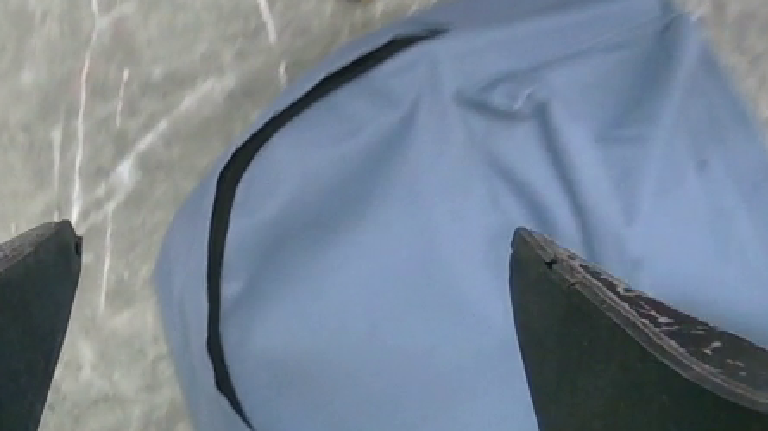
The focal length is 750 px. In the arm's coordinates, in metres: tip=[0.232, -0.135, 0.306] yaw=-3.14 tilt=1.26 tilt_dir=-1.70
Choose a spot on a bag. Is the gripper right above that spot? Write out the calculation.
Bag: at (535, 109)
Spot straight below the gripper: (108, 357)
Error right in the image ~ 0.199 m
Error up in the image ~ 0.131 m
Image right, in the arm's axes = (cos(yaw), sin(yaw)) = (cos(-3.14), sin(-3.14)) = (-1.000, -0.002)
Image up, in the arm's axes = (-sin(yaw), cos(yaw)) = (0.002, -1.000)
Move = error right * image right + error up * image up = 0.199 * (-1.000, -0.002) + 0.131 * (0.002, -1.000) = (-0.199, -0.131) m
Goal = tip + move = (0.232, -0.135) + (-0.199, -0.131) = (0.033, -0.266) m
Length of the move = sqrt((-0.199)**2 + (-0.131)**2) = 0.238 m
Lined up (within 0.02 m)? 0.238 >= 0.02, so no
